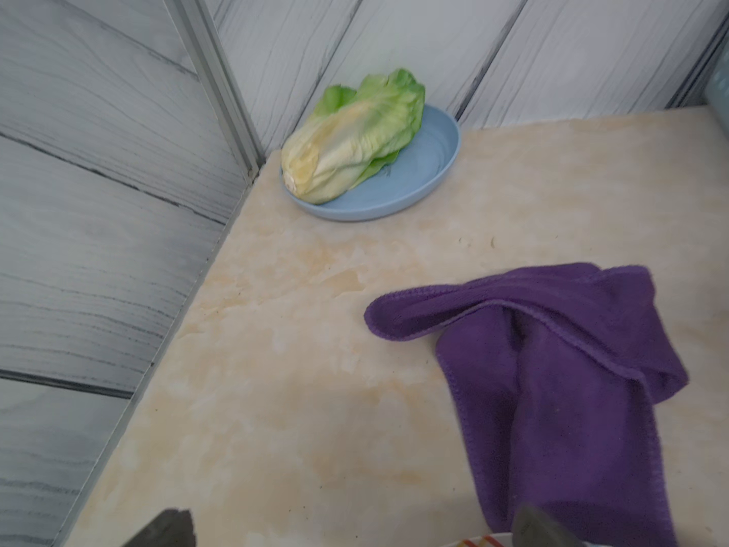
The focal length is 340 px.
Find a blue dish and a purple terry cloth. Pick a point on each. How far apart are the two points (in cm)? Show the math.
Blue dish: pixel (409, 179), depth ≈ 33.8 cm
Purple terry cloth: pixel (558, 360), depth ≈ 19.5 cm
Difference across the image ≈ 16.0 cm
Depth difference = 33.8 - 19.5 = 14.3 cm
Straight-line distance = √(difference across the image² + depth difference²) = √(16.0² + 14.3²) = 21.5 cm
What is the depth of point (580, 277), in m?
0.22
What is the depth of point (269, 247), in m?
0.34
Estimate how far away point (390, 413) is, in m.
0.22
